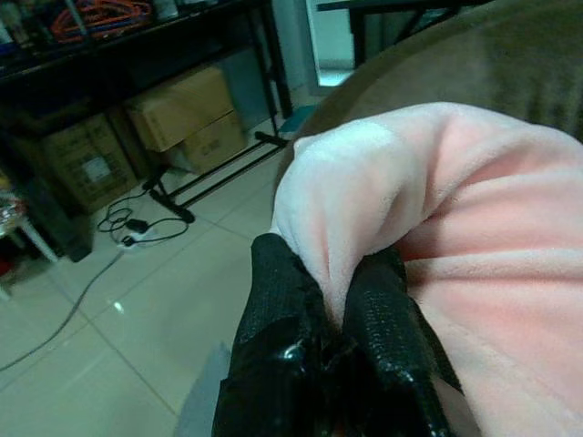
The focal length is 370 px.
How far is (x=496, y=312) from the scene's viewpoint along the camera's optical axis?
87mm

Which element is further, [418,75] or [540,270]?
[418,75]

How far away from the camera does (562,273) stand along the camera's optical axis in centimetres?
9.3

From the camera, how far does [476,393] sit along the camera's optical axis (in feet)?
0.230

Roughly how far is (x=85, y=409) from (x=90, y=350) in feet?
0.587

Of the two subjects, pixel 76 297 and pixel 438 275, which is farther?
pixel 76 297

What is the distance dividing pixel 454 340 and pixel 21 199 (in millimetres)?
1551

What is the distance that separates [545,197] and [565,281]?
22mm

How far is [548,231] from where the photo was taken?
0.308ft

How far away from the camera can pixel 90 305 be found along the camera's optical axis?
1207mm

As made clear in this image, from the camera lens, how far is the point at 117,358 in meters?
1.019

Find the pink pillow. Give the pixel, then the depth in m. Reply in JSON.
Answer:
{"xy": [474, 228], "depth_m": 0.102}

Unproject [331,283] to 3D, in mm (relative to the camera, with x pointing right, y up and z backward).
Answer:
(7, -12, -67)

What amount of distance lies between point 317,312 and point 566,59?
551mm

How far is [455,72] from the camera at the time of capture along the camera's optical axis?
497mm

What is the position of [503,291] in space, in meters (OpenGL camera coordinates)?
(0.052, -0.019, -0.092)

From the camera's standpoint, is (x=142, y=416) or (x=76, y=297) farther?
(x=76, y=297)

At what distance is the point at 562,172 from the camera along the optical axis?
95mm
